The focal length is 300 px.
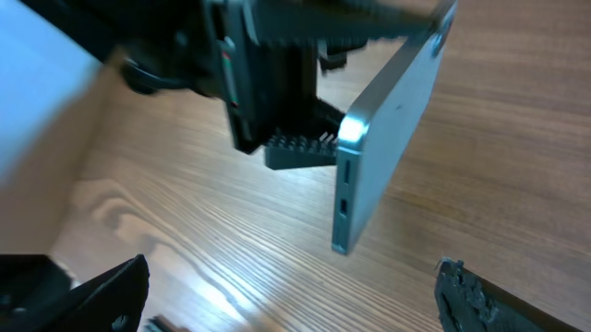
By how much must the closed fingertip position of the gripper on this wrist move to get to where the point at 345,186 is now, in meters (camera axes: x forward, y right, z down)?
(0.004, 0.018, -0.028)

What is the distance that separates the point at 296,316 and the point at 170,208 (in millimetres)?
316

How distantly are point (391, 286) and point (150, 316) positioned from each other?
1.457ft

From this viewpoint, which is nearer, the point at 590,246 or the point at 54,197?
the point at 590,246

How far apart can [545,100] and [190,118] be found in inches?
22.23

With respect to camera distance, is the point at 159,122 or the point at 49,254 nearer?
the point at 159,122

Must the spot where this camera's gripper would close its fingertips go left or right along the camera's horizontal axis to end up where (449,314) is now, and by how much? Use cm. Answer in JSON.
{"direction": "right", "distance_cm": 4.6}

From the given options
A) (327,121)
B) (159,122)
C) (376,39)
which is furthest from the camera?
(159,122)

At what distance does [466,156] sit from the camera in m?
0.376

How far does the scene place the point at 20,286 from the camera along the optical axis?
1728mm

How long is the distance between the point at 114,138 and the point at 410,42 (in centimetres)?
74.2

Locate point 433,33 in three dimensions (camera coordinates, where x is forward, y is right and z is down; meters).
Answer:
(0.127, 0.060, -0.057)

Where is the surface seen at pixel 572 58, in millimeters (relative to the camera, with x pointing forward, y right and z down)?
(348, 328, -125)

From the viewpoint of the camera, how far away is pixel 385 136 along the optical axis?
11.0 cm

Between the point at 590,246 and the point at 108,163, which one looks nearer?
the point at 590,246

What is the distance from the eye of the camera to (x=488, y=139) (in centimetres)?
36.9

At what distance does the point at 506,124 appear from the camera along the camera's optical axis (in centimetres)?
36.4

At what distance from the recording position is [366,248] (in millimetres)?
409

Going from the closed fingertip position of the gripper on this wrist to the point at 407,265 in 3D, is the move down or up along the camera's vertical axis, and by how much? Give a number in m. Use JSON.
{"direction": "down", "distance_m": 0.093}

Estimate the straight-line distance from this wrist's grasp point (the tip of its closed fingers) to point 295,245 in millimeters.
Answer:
369

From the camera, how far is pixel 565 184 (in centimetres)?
32.9

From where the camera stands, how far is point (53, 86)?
154mm

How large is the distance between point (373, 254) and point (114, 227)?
21.54 inches

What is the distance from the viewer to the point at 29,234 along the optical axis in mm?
693

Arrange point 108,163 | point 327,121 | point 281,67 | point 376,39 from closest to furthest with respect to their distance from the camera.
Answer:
point 376,39 < point 281,67 < point 327,121 < point 108,163

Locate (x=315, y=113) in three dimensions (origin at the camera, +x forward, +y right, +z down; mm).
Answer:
(215, 16, -37)

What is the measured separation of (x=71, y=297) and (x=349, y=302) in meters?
0.394
